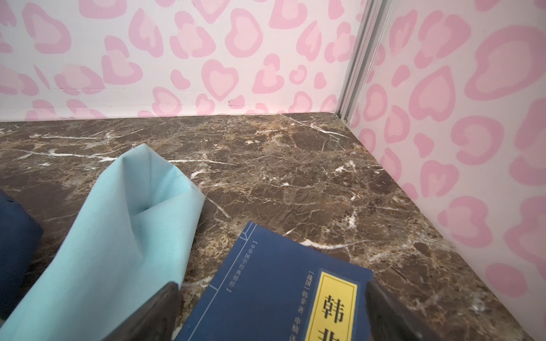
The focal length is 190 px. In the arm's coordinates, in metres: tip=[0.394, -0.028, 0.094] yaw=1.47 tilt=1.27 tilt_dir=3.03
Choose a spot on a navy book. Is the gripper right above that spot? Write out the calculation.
Navy book: pixel (275, 295)
Where the gripper would land: (265, 320)
Error right in the image ≈ 0.008 m
Error up in the image ≈ 0.016 m
Image right, in the arm's axes = (cos(yaw), sin(yaw)) = (cos(1.47), sin(1.47)) = (0.101, 0.995)
Image up, in the arm's axes = (-sin(yaw), cos(yaw)) = (-0.995, 0.101)
Move = error right · image right + error up · image up = 0.008 · (0.101, 0.995) + 0.016 · (-0.995, 0.101) = (-0.015, 0.010) m
Target = tip + move = (0.394, -0.028) + (-0.015, 0.010) = (0.379, -0.018) m
Length of the move = √((-0.015)² + 0.010²) = 0.018 m
Lined up (within 0.02 m)? 0.018 < 0.02, so yes
